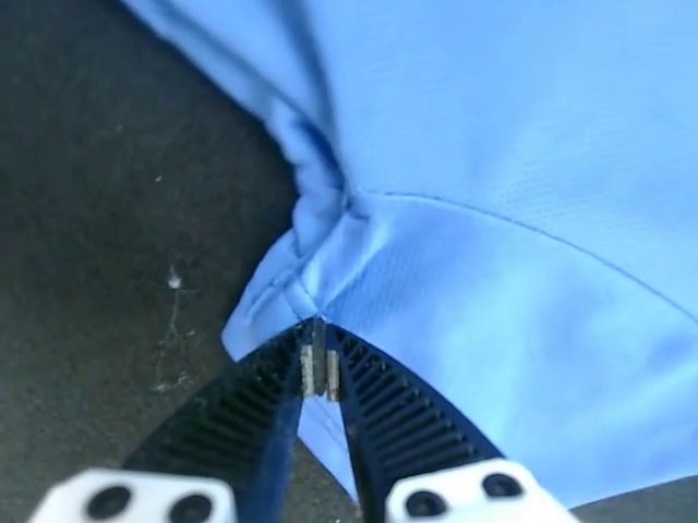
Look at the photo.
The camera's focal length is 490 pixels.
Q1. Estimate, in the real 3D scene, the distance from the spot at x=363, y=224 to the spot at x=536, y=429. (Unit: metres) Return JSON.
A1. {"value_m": 0.091}

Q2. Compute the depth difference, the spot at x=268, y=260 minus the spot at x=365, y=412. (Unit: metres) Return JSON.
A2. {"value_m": 0.040}

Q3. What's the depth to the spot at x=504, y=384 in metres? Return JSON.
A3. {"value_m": 0.153}

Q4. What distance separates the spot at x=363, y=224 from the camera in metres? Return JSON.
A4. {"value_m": 0.129}

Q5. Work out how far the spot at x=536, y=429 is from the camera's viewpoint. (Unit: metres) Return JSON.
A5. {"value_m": 0.160}

